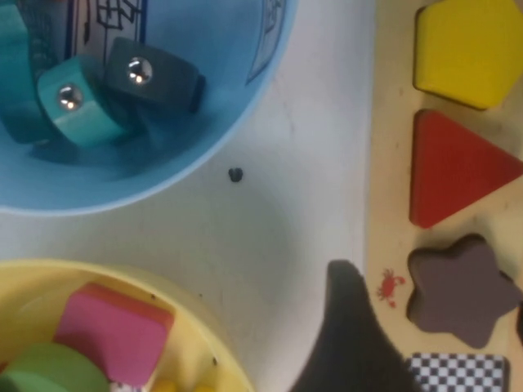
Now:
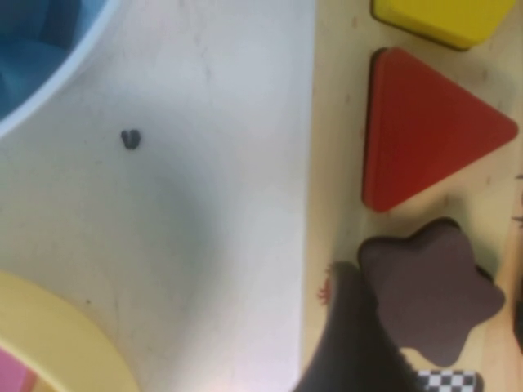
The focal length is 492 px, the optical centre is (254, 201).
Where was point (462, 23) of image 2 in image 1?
[480, 92]
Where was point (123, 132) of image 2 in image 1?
[230, 170]
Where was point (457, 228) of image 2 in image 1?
[483, 241]
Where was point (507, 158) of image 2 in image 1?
[520, 189]
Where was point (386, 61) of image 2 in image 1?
[425, 119]
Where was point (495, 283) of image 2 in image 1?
[515, 284]
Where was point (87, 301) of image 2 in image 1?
[200, 295]
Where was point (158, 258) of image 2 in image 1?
[252, 263]
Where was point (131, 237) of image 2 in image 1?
[233, 247]
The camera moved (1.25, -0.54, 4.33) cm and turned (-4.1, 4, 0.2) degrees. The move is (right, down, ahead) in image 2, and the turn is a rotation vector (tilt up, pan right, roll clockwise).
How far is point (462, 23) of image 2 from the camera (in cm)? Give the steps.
Match in image 1: (480, 92)
Lens distortion: small
Corrected for the turn = (480, 92) rotated by (4.1, -4, -0.2) degrees = (443, 57)
Parallax in y = 57 - 23 = 34 px
Pixels from centre = 57 - 201 = -144 px
Depth = (focal length · move down - pixels from centre · move ahead) / parallax = (492 · (-0.54) - (-144) · 4.33) / 34 = (-265.68 - (-623.52)) / 34 = 357.84 / 34 = 10.5 cm
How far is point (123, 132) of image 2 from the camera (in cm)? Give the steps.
Match in image 1: (230, 170)
Lens distortion: small
Corrected for the turn = (230, 170) rotated by (4.1, -4, -0.2) degrees = (195, 134)
Parallax in x = 195 - 123 = 72 px
Pixels from centre = 195 - 254 = -59 px
Depth = (focal length · move right - pixels from centre · move ahead) / parallax = (492 · 1.25 - (-59) · 4.33) / 72 = (615 - (-255.47)) / 72 = 870.47 / 72 = 12.1 cm
